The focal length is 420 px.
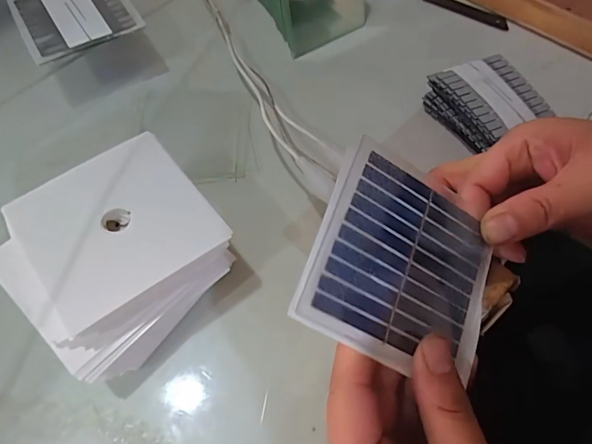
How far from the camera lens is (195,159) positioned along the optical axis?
13.75 inches

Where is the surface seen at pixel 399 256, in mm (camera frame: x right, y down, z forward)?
(48, 16, 196)

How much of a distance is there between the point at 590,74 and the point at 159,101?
0.412 m

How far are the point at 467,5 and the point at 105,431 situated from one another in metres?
0.511

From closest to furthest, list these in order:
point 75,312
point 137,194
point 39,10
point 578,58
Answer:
point 75,312 → point 137,194 → point 39,10 → point 578,58

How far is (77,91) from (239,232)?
0.668 feet

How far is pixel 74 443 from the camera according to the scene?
0.245m

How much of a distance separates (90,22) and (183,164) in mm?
145

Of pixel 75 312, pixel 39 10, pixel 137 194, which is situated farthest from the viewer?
pixel 39 10

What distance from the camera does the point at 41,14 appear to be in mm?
355

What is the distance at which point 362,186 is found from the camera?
7.64 inches

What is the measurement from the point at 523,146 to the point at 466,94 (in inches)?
6.12

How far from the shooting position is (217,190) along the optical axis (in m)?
0.339

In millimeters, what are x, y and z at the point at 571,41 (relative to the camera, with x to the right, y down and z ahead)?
(270, -177, 414)

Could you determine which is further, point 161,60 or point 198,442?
point 161,60

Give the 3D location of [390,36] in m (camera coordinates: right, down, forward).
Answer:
(0.097, -0.190, 0.433)

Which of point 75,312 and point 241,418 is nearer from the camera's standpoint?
point 75,312

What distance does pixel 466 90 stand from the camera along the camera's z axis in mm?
360

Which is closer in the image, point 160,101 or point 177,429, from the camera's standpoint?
point 177,429

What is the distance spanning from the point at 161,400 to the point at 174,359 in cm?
2.5

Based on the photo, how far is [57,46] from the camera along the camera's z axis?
1.116 feet

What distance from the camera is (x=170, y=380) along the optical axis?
10.64 inches

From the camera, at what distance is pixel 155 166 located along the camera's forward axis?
26.2 centimetres
